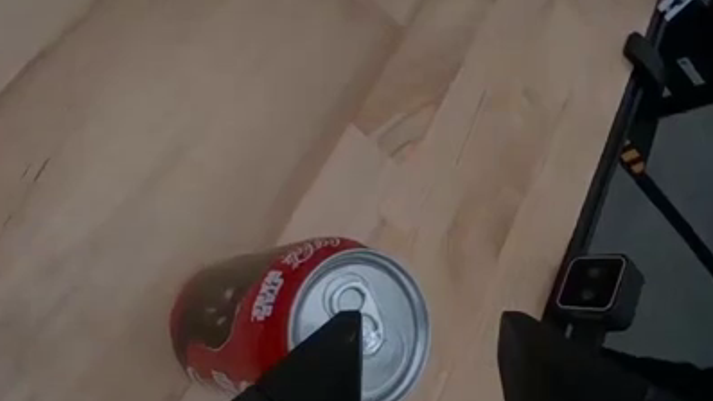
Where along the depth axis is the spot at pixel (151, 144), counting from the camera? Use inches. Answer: roughly 11in
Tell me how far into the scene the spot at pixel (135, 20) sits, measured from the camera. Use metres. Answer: roughly 0.29m
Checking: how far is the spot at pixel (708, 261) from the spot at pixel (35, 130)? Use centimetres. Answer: roughly 232cm
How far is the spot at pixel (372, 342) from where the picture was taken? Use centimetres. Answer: roughly 19cm
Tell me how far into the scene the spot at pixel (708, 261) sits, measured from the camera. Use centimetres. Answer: roughly 206cm
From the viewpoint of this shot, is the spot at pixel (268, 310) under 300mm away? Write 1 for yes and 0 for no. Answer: 1
